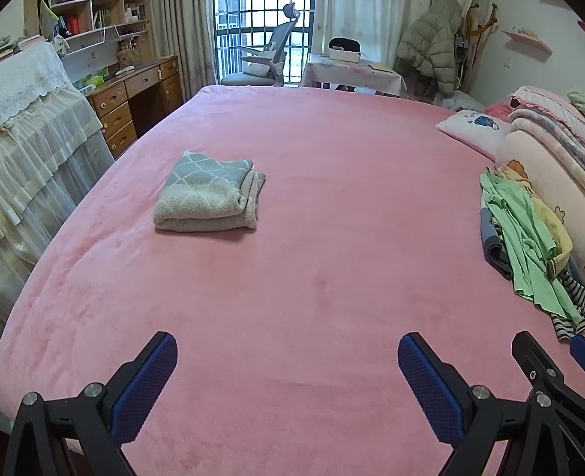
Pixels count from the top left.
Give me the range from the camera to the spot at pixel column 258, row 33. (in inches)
Approx. 76.7 in.
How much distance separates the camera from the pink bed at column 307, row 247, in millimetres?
Approx. 528 mm.
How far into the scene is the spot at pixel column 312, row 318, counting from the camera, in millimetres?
Approx. 421 mm.
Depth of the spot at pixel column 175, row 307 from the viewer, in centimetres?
Approx. 41.5 cm.
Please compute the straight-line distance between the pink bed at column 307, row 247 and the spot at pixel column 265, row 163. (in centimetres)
Approx. 34.2 cm.
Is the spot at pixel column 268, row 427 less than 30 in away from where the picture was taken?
Yes.
